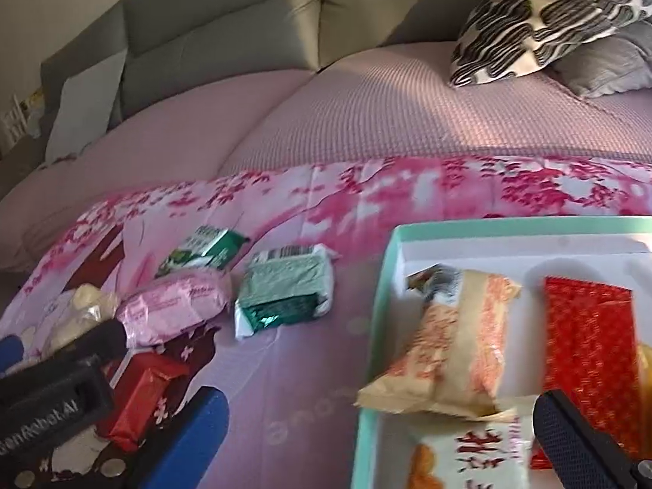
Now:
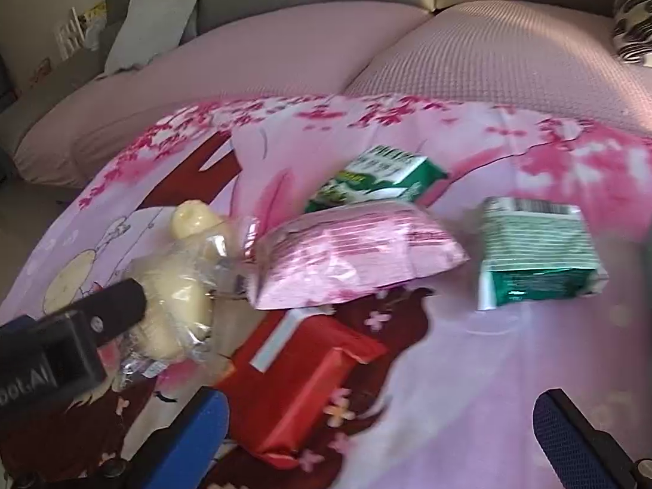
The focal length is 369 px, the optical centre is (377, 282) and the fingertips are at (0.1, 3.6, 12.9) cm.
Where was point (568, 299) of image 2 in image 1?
[313, 319]
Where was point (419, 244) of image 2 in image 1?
[197, 297]
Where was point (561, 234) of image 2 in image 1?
[296, 270]
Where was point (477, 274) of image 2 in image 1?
[234, 311]
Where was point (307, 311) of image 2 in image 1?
[139, 350]
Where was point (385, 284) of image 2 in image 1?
[185, 326]
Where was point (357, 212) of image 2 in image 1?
[161, 281]
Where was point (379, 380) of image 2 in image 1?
[182, 391]
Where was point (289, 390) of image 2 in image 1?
[124, 398]
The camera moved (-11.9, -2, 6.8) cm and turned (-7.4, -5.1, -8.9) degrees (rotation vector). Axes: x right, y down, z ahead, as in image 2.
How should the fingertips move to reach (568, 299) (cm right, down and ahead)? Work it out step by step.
Match in image 1: (313, 319)
Lens distortion: too large to triangulate
Depth ≈ 17.0 cm
Right of the camera ≈ 9.7 cm
Down from the camera ≈ 0.9 cm
Offset = (right, down, depth) - fingertips = (9.7, 0.9, 17.0) - (0.1, 3.6, 12.9) = (9.6, -2.7, 4.1) cm
Would closing now pinch that exact spot? no
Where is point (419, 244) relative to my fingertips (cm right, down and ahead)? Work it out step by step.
Match in image 1: (197, 297)
Lens distortion: too large to triangulate
Depth ≈ 16.9 cm
Right of the camera = (x - centre x) × depth / focal length = (419 - 377) × 16.9 / 369 = 1.9 cm
Down from the camera = (y - centre y) × depth / focal length = (244 - 282) × 16.9 / 369 = -1.7 cm
Offset = (right, down, depth) - fingertips = (1.9, -1.7, 16.9) - (0.1, 3.6, 12.9) = (1.8, -5.3, 4.0) cm
Would closing now pinch that exact spot? no
